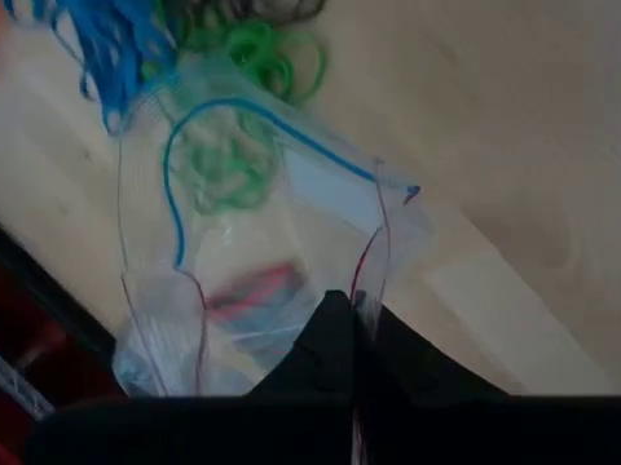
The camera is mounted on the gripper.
How far does the point at (44,377) lie from the point of view of this shot?
=> 94.0 cm
Along the camera's optical axis, how much farther is the point at (546,243) than the point at (598,41)?
=> 4.3 cm
How far from the camera would you say the point at (211,29) is?
=> 21.4 cm
For the log: distance between the point at (546,243) and the point at (211,29)?
=> 19.9 cm
Which one is closer up, the point at (559,171) or the point at (347,122)?
=> the point at (559,171)
What's the camera's distance to the point at (5,195)?
=> 36.7 cm
